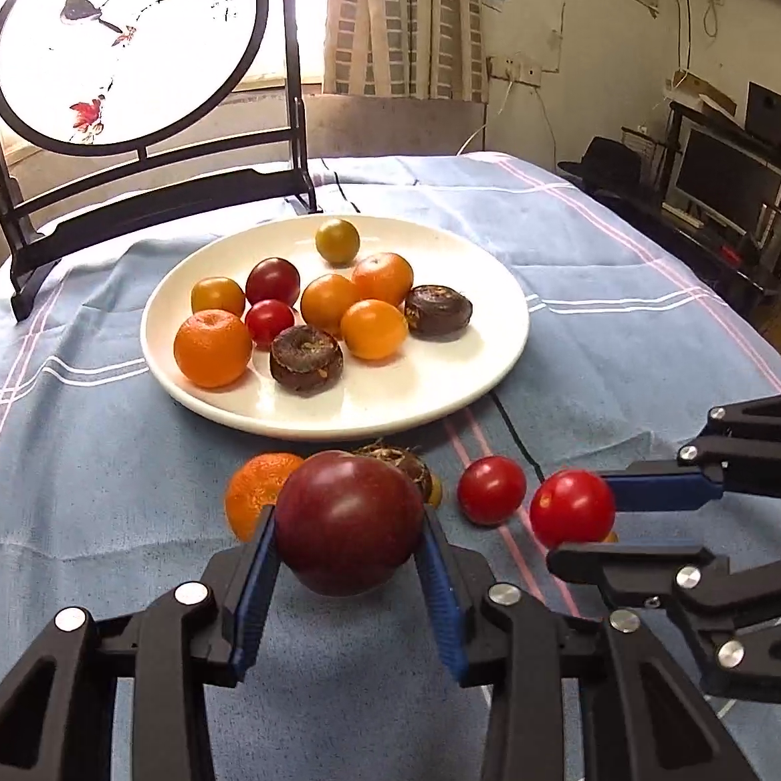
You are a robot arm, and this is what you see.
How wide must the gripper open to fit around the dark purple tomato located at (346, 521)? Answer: 3.8 cm or so.
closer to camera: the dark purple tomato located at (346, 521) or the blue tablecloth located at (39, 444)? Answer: The dark purple tomato, I think.
